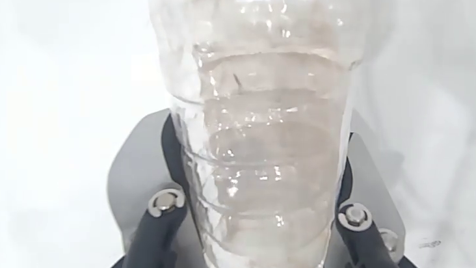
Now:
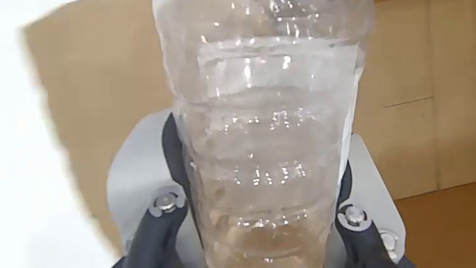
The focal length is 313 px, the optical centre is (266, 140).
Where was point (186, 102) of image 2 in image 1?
moved
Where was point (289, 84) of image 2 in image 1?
moved
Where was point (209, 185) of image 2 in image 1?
moved
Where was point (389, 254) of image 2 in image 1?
on the gripper
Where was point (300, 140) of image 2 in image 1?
moved
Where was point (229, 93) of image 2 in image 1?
moved
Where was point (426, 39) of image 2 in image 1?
out of view
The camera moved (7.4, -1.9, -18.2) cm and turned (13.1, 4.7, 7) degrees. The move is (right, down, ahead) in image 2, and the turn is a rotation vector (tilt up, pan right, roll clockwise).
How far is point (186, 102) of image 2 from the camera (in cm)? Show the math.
Same point in image 1: it moved, so can't triangulate
Depth by eye ≈ 8.2 cm
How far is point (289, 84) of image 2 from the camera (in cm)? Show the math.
Same point in image 1: it moved, so can't triangulate
Depth by eye ≈ 7.8 cm
